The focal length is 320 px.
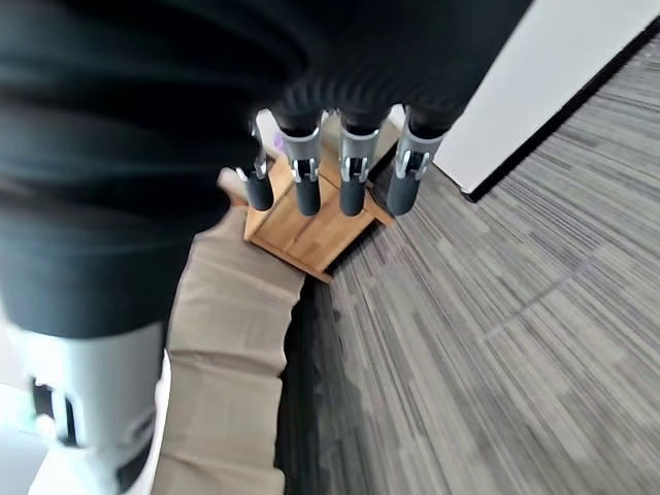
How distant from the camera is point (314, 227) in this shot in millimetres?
1151

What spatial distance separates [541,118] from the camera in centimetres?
83.9

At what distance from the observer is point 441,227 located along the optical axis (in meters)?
0.975

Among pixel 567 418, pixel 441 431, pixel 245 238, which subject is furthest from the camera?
pixel 245 238

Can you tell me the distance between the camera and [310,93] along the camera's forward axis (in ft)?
0.253

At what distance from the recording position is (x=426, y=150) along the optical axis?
129 mm

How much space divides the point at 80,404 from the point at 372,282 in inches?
41.65

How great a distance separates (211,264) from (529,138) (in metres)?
0.947

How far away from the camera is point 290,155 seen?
0.154 meters

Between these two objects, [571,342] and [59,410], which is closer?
[59,410]

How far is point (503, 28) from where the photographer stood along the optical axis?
0.230 feet

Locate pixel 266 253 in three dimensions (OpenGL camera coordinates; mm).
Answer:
(-177, 37, -1199)

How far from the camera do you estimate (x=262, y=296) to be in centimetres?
101.1

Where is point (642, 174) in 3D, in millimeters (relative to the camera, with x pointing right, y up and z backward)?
(646, 174, -634)

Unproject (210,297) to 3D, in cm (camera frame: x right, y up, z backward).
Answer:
(-28.7, -9.5, -90.1)

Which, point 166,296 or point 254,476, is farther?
point 254,476

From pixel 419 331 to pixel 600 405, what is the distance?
390 mm

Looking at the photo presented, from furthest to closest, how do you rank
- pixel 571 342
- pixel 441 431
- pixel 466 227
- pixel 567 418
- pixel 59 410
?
1. pixel 466 227
2. pixel 441 431
3. pixel 571 342
4. pixel 567 418
5. pixel 59 410

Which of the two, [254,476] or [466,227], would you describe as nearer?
[254,476]

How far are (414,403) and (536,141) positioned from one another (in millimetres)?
744

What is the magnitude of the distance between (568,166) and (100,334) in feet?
3.215

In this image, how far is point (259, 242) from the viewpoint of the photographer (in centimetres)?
115.8

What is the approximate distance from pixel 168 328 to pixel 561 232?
849mm
